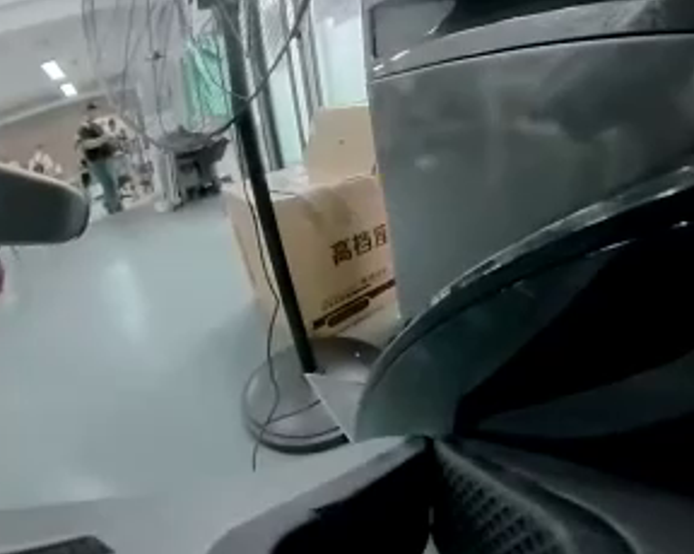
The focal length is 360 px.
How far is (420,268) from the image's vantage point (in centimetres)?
22.2

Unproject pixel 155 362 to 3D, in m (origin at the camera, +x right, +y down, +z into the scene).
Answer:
(-0.740, 0.326, 1.373)

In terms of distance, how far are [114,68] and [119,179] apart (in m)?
1.27

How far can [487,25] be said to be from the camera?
11.4 cm

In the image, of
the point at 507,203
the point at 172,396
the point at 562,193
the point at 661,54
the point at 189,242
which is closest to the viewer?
the point at 661,54

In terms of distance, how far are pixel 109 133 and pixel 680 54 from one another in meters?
4.96

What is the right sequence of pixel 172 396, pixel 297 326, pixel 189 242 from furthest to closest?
pixel 189 242 > pixel 172 396 > pixel 297 326

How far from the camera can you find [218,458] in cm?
91.1

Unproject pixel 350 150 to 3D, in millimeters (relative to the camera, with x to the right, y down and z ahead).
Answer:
(3, -446, 1257)

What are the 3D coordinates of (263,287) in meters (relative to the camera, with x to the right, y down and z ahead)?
(-0.308, 0.041, 1.377)

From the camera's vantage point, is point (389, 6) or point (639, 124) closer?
point (639, 124)

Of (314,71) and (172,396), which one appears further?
(314,71)

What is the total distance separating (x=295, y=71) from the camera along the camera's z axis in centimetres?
239.7

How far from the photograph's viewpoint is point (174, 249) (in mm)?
2555

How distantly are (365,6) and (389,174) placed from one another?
10.0cm

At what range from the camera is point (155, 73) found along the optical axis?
3.28 m

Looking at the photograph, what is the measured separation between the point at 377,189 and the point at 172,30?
342.4 centimetres

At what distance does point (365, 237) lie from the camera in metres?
1.24

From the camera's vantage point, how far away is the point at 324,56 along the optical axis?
6.805ft

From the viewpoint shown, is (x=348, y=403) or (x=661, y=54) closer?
(x=661, y=54)

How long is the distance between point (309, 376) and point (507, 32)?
758 mm

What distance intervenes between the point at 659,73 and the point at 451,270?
0.14 meters

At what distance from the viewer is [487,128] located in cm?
13.2
